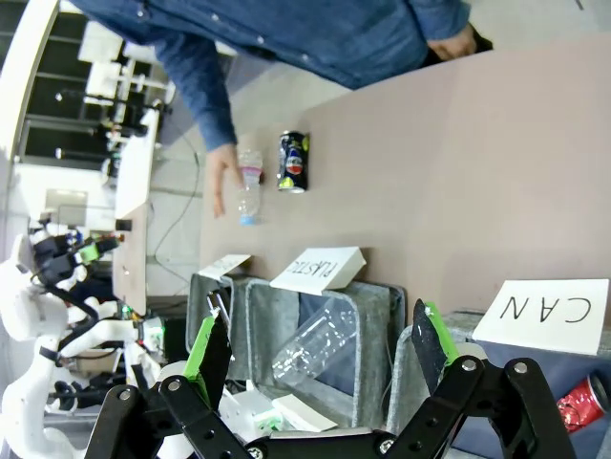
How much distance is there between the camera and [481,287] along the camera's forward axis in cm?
38.8

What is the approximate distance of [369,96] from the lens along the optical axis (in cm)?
54.3

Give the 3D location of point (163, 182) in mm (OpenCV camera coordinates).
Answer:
(-1277, -483, 2940)

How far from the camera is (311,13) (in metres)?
0.46

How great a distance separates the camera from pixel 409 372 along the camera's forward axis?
36.9 centimetres

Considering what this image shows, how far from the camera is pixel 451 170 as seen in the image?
42.7 centimetres

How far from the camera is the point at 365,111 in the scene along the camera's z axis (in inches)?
21.69

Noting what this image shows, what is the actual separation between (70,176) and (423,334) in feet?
19.55

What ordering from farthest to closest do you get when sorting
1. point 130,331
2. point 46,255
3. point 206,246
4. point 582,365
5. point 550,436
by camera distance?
point 130,331, point 206,246, point 46,255, point 582,365, point 550,436

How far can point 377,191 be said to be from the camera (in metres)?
0.53

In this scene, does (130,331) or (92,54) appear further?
(92,54)

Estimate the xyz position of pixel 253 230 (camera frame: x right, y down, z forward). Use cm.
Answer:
(-12.3, -1.2, 81.5)

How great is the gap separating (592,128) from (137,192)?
201.3 centimetres

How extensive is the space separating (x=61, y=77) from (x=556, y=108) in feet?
21.02

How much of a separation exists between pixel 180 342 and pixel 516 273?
5.644 feet

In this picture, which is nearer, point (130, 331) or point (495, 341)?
point (495, 341)

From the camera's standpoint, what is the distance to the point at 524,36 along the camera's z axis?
1007 millimetres
